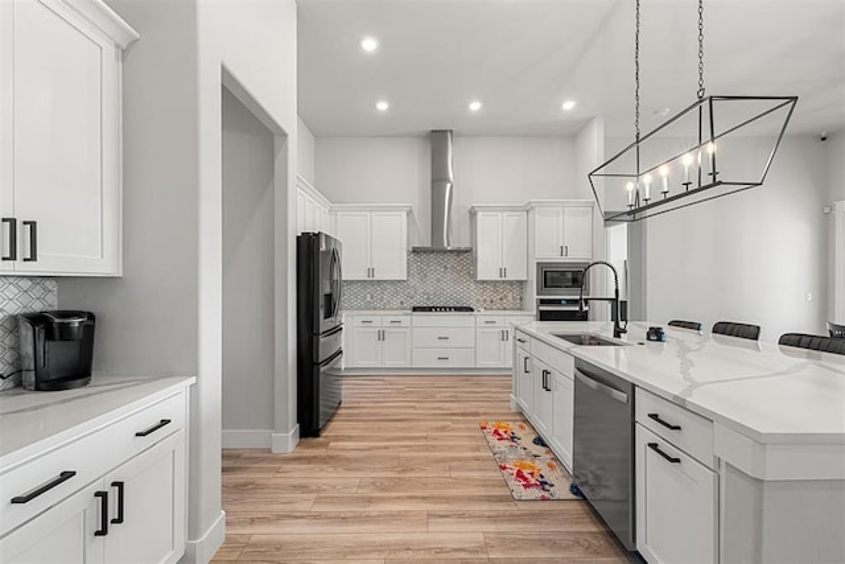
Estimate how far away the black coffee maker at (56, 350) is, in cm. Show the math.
Opposite edges: (56, 310), (56, 390)
Actual size ≈ 28.5 cm
Size in pixels = 390 - 310 = 80 px
Focal length ≈ 430 px
Depth = focal length × actual size / size in pixels = 430 × 28.5 / 80 = 153.2 cm
